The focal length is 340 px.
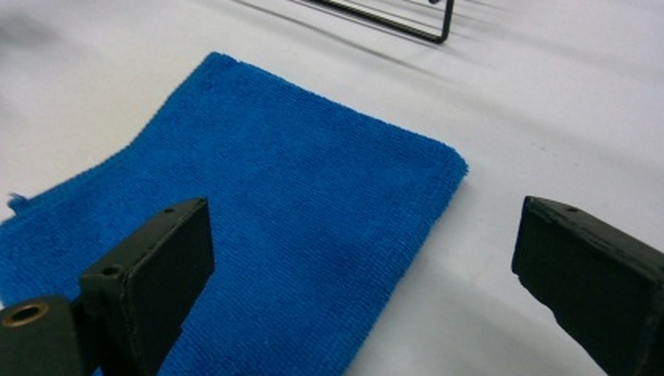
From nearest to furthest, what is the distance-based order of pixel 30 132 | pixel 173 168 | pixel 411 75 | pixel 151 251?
1. pixel 151 251
2. pixel 173 168
3. pixel 411 75
4. pixel 30 132

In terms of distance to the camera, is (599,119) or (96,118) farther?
(96,118)

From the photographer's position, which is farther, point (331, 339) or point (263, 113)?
point (263, 113)

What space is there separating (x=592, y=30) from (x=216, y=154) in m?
0.22

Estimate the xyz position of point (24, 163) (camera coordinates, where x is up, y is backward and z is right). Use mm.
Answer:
(15, -202, -184)

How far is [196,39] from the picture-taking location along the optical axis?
9.73 inches

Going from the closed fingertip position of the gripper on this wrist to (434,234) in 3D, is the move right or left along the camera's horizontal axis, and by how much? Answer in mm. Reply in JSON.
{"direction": "right", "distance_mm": 35}

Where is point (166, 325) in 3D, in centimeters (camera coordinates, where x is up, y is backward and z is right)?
(-2.8, -6.9, -3.3)

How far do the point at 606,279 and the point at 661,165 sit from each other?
0.12m

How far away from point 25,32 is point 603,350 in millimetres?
419

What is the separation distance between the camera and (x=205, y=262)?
0.09 meters

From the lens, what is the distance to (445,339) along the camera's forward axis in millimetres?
122

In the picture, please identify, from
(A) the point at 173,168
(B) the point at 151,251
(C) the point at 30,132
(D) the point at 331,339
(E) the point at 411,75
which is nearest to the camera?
(B) the point at 151,251

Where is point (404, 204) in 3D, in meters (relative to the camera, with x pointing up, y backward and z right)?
(-0.006, -0.140, 0.030)

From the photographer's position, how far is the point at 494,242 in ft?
0.46

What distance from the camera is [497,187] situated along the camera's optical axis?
15.2 centimetres

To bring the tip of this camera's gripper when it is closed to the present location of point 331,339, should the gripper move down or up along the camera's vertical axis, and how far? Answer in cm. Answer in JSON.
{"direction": "down", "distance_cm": 4.4}

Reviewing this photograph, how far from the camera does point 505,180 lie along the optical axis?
0.15 metres

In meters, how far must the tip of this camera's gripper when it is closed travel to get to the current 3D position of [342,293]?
0.03

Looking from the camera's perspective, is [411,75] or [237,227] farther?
[411,75]

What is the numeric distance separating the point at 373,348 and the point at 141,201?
126 millimetres

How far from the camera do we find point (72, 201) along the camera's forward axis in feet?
0.54

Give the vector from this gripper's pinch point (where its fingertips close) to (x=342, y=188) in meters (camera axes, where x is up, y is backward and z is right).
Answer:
(0.008, -0.038, -0.004)

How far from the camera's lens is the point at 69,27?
28.4cm

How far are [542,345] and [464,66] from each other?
0.15 meters

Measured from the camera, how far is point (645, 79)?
171mm
